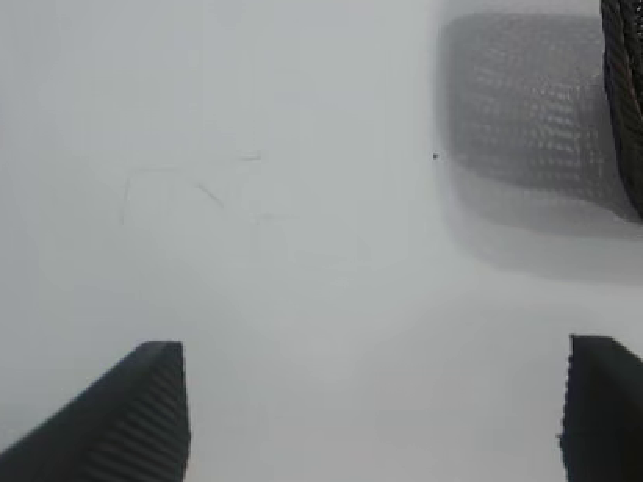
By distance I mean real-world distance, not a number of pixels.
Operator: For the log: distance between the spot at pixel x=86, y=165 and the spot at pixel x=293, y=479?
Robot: 0.215 m
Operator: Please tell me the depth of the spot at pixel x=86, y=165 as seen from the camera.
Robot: 0.460 m
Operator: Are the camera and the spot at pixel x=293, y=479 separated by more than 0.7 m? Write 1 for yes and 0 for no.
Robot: 0
